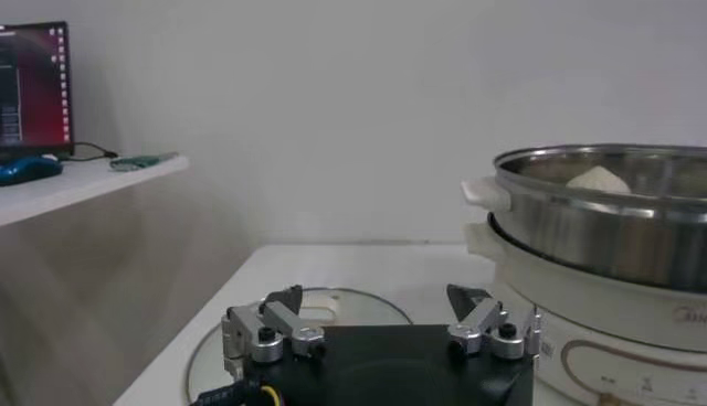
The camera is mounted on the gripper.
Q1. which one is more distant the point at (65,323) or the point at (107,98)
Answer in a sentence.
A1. Comparing the point at (107,98) and the point at (65,323), the more distant object is the point at (65,323).

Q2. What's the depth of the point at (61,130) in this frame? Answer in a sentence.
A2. From the look of it, the point at (61,130) is 67.4 cm from the camera.

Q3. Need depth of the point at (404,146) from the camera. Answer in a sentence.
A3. The distance between the camera and the point at (404,146) comes out to 70.5 cm.

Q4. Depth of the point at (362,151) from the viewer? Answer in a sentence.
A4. Along the camera's viewing axis, the point at (362,151) is 71.8 cm out.

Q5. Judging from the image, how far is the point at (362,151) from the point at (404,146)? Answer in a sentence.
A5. Measured in 3D, the distance from the point at (362,151) to the point at (404,146) is 8.3 cm.

